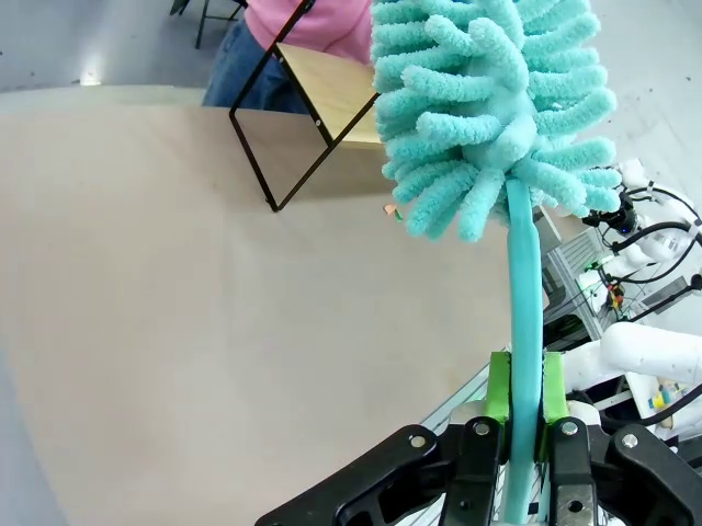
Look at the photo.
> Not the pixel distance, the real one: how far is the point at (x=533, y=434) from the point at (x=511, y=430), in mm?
Just about 7 mm.
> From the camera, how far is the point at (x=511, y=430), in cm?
About 10.8 cm from the camera.
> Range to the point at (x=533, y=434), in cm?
The camera is 10.5 cm from the point at (x=533, y=434).
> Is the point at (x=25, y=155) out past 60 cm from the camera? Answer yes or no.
no
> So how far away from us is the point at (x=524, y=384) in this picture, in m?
Approximately 0.109 m.
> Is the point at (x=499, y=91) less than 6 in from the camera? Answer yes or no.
yes
